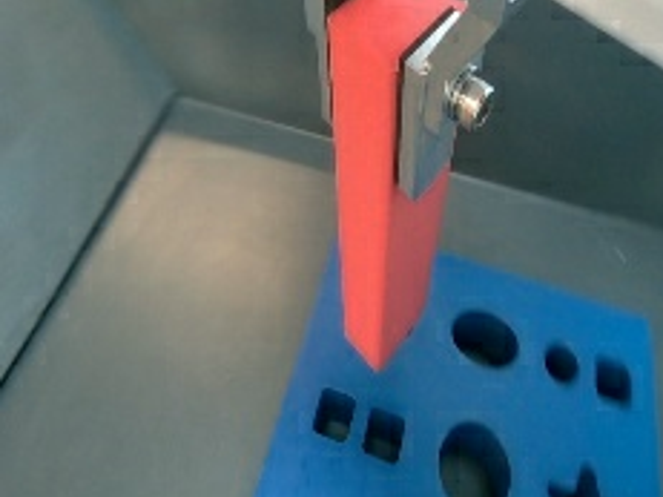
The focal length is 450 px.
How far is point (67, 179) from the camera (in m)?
0.400
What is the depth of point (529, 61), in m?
0.367
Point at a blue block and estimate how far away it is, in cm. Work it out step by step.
Pixel: (523, 461)
Opposite edges: (279, 425), (655, 425)
Size in pixels = 655 − 279 = 376 px
Actual size ≈ 23.7 cm
Depth = focal length × actual size / size in pixels = 450 × 23.7 / 376 = 28.4 cm
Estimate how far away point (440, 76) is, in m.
0.110
